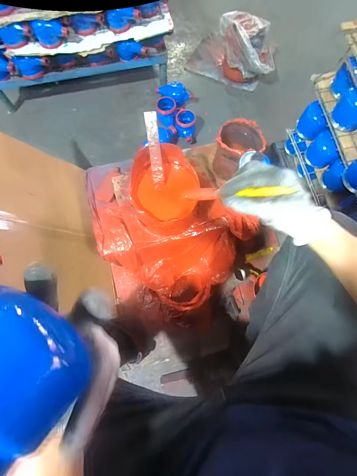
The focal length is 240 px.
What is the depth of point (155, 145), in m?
0.531
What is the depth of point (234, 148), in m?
0.567
